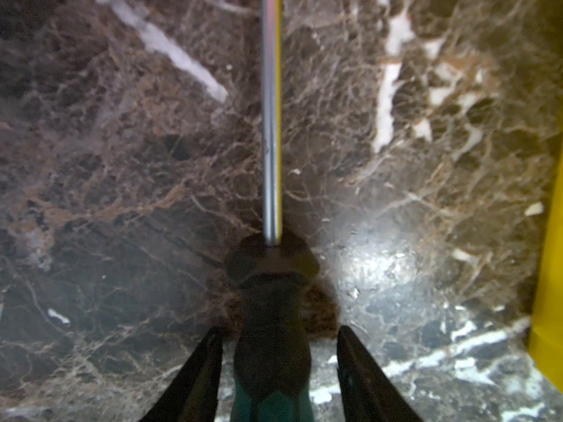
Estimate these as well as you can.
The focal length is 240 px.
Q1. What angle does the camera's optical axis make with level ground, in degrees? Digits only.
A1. 74

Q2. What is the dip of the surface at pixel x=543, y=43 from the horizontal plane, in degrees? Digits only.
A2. 0

